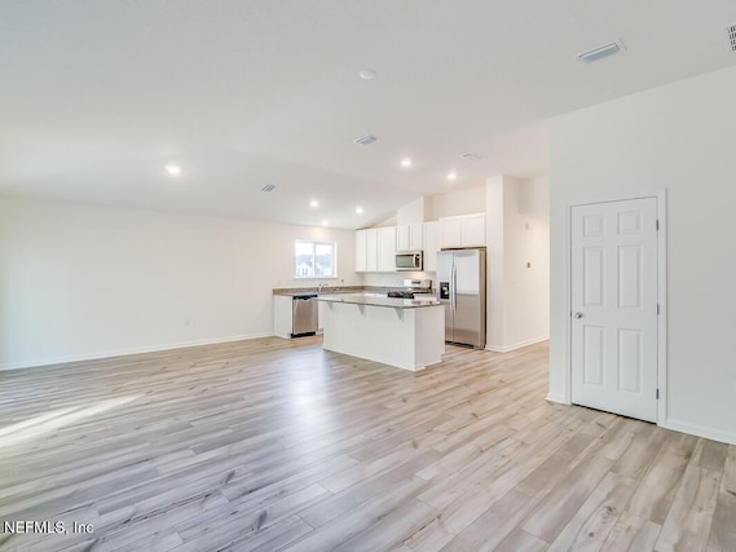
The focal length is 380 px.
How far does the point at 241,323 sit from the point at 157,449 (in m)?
4.84

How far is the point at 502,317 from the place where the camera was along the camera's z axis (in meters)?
6.44

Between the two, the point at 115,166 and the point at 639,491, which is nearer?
the point at 639,491

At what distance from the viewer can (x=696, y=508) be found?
7.33 feet

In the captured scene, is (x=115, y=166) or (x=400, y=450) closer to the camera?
(x=400, y=450)

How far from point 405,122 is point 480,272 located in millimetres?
3328

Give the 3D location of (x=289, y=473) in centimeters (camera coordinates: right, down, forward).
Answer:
(-54, 136, 261)

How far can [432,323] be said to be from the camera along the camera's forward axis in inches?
220

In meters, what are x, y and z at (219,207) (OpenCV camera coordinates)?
(-2.72, -1.25, 6.94)

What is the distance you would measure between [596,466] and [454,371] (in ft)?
8.34

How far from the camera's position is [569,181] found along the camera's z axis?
12.9 ft

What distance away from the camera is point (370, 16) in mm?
2397

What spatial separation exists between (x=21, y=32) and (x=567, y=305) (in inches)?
187

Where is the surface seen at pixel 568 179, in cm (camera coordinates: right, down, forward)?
(207, -100, 395)

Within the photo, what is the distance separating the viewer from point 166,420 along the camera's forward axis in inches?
139

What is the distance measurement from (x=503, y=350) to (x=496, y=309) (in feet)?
2.29

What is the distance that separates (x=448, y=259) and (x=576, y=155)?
3307 millimetres

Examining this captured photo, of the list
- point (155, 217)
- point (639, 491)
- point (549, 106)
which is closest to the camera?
point (639, 491)

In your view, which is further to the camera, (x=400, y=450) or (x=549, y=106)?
(x=549, y=106)

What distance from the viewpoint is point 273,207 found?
24.1 feet

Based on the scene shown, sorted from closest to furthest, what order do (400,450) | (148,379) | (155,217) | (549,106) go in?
(400,450)
(549,106)
(148,379)
(155,217)

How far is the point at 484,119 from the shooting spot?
403cm

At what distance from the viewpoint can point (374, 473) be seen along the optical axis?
2.60 m
